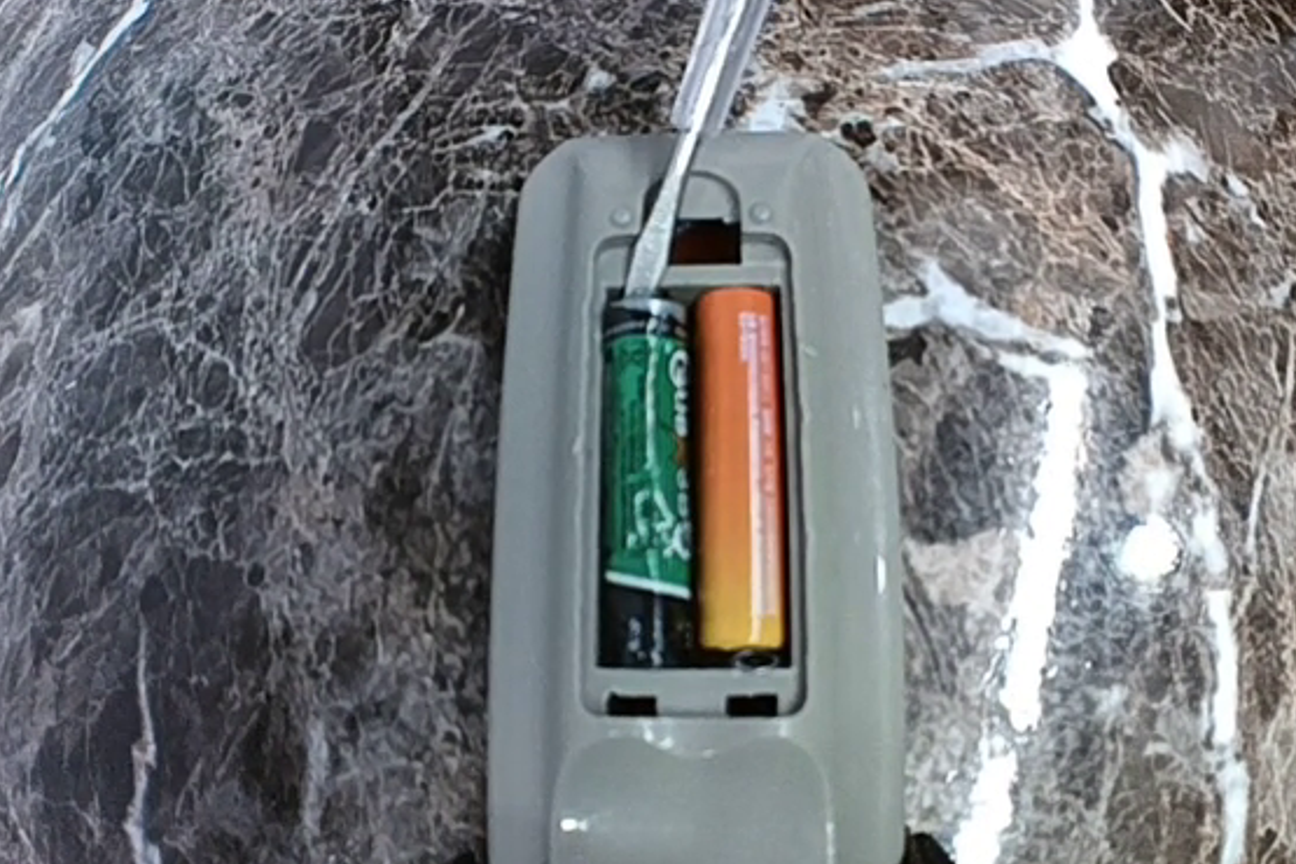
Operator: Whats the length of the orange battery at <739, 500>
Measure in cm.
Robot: roughly 4.3 cm
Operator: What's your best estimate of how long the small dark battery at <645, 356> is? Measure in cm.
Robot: roughly 4.3 cm
